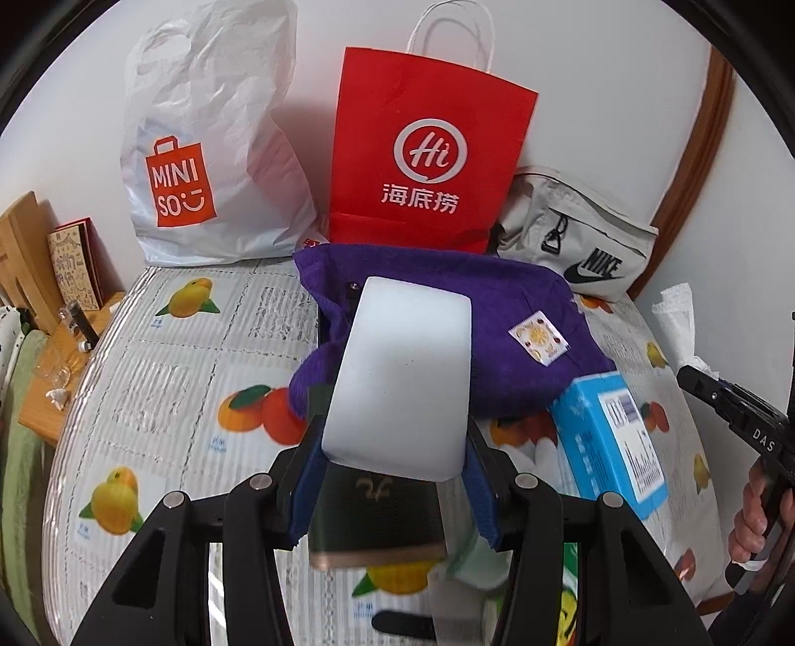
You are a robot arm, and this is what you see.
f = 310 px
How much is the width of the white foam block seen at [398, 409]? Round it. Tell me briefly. I'd estimate 0.05 m.
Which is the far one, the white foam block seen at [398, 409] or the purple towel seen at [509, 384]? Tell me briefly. The purple towel, it's more distant.
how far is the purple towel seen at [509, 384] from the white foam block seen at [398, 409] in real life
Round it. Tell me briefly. That's roughly 0.18 m.
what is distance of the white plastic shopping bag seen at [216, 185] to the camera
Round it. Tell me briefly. The white plastic shopping bag seen at [216, 185] sits about 0.23 m away.
